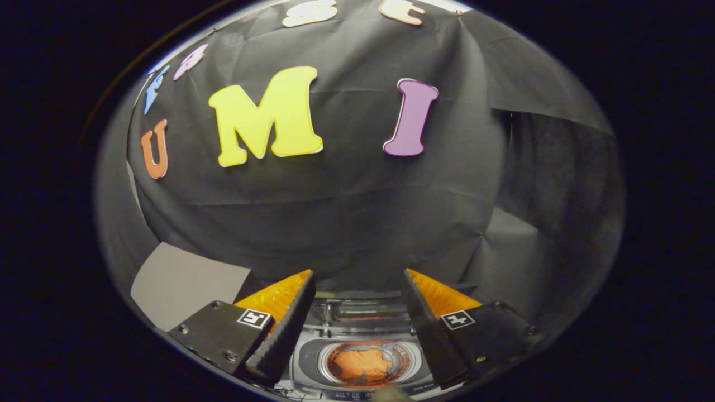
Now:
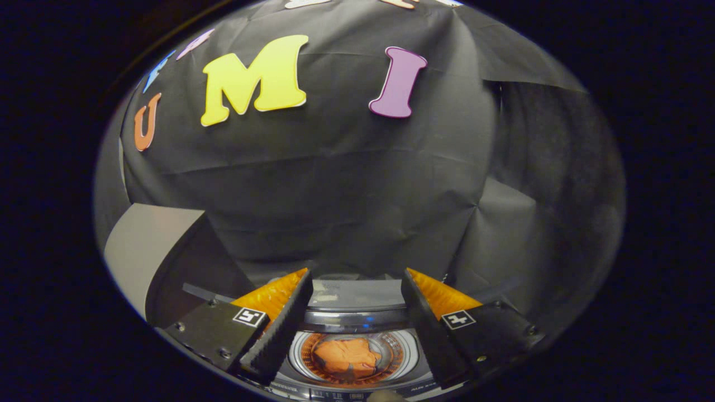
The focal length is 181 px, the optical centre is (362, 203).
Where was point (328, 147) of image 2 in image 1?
[346, 188]
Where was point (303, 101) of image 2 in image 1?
[320, 148]
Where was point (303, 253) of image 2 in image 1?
[322, 274]
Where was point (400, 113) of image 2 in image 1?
[413, 151]
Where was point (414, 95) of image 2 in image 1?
[426, 131]
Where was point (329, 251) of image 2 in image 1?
[348, 273]
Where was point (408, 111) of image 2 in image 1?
[420, 149]
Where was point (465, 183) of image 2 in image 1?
[472, 216]
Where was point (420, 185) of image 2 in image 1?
[431, 218]
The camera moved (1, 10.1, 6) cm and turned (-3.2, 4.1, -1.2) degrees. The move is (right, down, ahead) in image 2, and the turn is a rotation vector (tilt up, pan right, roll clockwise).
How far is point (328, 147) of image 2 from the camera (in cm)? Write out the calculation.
Match in image 1: (346, 188)
Lens distortion: too large to triangulate
Depth by eye ≈ 51.2 cm
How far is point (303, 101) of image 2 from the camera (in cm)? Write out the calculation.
Match in image 1: (320, 148)
Lens distortion: too large to triangulate
Depth by eye ≈ 40.2 cm
